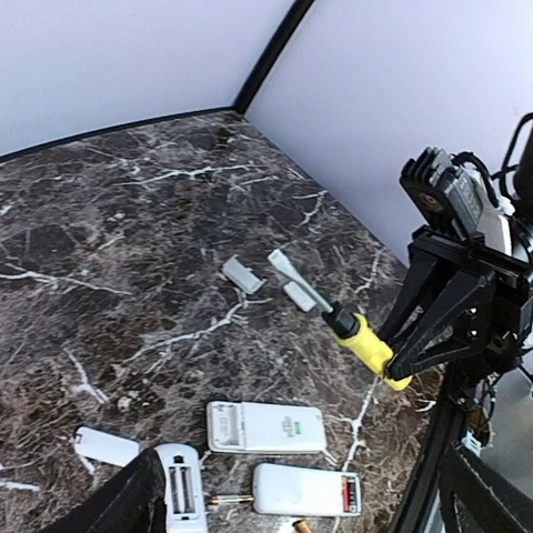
Would lining up on the red battery at (349, 492) mean heading right? Return a boolean. True
What's the forward offset of the red battery at (349, 492) from the fingertips along the tool axis? Roughly is fine. Roughly 18 cm.
